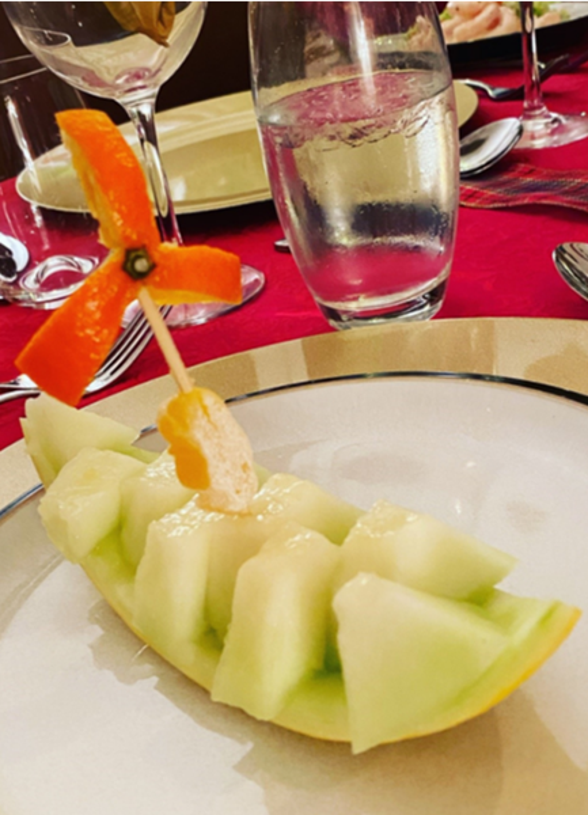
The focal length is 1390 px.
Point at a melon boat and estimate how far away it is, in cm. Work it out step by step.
Position in the image: (292, 591)
Edge pixels: (31, 457), (520, 681)
Size in pixels = √((520 - 31)² + (681 - 457)²) = 538 px
Physical size ≈ 14.2 cm
Depth = focal length · physical size / size in pixels = 1390 · 14.2 / 538 = 36.7 cm
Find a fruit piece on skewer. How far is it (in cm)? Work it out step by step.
Position in the image: (147, 284)
Edge pixels: (71, 110), (212, 507)
Size in pixels = √((212 - 71)² + (507 - 110)²) = 421 px
Physical size ≈ 11.4 cm
Depth = focal length · physical size / size in pixels = 1390 · 11.4 / 421 = 37.6 cm
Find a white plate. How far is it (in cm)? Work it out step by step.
Position in the image: (192, 156)
Edge pixels: (21, 189), (477, 103)
Size in pixels = √((477 - 21)² + (189 - 103)²) = 464 px
Physical size ≈ 27.8 cm
Depth = focal length · physical size / size in pixels = 1390 · 27.8 / 464 = 83.3 cm
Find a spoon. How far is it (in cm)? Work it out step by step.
Position in the image: (474, 152)
Edge pixels: (276, 250), (520, 128)
Size in pixels = √((520 - 276)² + (250 - 128)²) = 273 px
Physical size ≈ 15.0 cm
Depth = focal length · physical size / size in pixels = 1390 · 15.0 / 273 = 76.4 cm
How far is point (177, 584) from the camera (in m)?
0.384
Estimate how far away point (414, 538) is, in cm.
36.7
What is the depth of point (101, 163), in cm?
37.1
